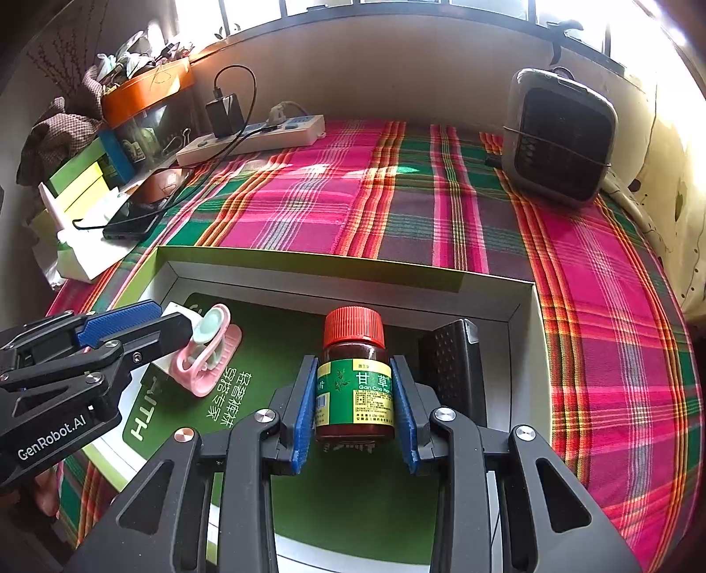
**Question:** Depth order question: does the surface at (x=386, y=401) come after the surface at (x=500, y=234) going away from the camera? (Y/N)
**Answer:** N.

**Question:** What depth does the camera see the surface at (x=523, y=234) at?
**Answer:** 7.3 inches.

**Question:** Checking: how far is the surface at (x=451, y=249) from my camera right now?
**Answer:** 7.1 inches.

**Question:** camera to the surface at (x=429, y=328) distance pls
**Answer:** 5.5 inches.

